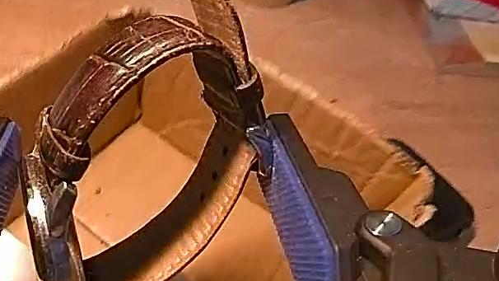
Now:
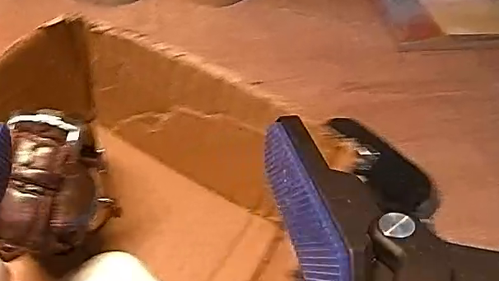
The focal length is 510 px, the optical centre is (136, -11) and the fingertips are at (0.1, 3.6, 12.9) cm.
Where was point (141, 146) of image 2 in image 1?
[190, 154]
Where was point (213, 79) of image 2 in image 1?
[288, 91]
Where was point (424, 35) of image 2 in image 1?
[463, 60]
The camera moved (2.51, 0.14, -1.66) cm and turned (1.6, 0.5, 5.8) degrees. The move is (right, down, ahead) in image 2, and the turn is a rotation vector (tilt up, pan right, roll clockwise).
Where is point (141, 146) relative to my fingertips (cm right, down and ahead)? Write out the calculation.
Same point in image 1: (190, 154)
Lens distortion: small
Corrected for the turn = (190, 154) rotated by (-1.6, -0.5, -5.8) degrees = (203, 164)
Parallax in x = 203 - 141 = 62 px
Pixels from centre = 203 - 136 = 67 px
Depth = (focal length · move right - pixels from centre · move ahead) / parallax = (510 · 2.51 - 67 · (-1.66)) / 62 = (1280.1 - (-111.22)) / 62 = 1391.32 / 62 = 22.4 cm
Right of the camera ≈ 0.2 cm
Down from the camera ≈ 7.1 cm
From the fingertips = (right, down, depth) - fingertips = (0.2, 7.1, 22.4) - (0.1, 3.6, 12.9) = (0.1, 3.5, 9.5) cm
Would closing now pinch that exact spot? no
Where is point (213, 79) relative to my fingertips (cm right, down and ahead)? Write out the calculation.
Same point in image 1: (288, 91)
Lens distortion: small
Corrected for the turn = (288, 91) rotated by (-1.6, -0.5, -5.8) degrees = (294, 90)
Parallax in x = 294 - 213 = 81 px
Pixels from centre = 294 - 136 = 158 px
Depth = (focal length · move right - pixels from centre · move ahead) / parallax = (510 · 2.51 - 158 · (-1.66)) / 81 = (1280.1 - (-262.28)) / 81 = 1542.38 / 81 = 19.0 cm
Right of the camera = (x - centre x) · depth / focal length = (213 - 136) · 19.0 / 510 = 2.9 cm
Down from the camera = (y - centre y) · depth / focal length = (79 - (-11)) · 19.0 / 510 = 3.4 cm
From the fingertips = (right, down, depth) - fingertips = (2.9, 3.4, 19.0) - (0.1, 3.6, 12.9) = (2.8, -0.2, 6.1) cm
Would closing now pinch that exact spot? no
